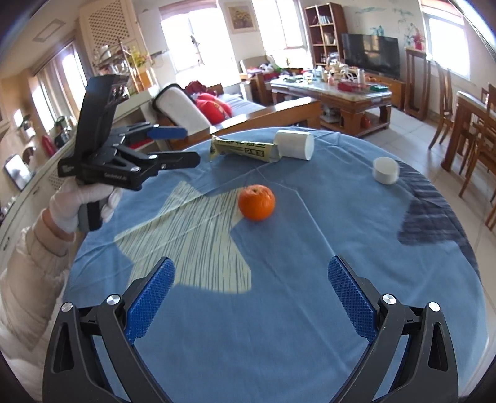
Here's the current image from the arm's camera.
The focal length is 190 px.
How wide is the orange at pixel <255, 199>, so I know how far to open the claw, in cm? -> 3.9 centimeters
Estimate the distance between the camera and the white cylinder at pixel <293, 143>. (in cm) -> 25.2 centimeters
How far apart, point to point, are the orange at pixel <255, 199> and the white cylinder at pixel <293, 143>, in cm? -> 11.4 centimeters
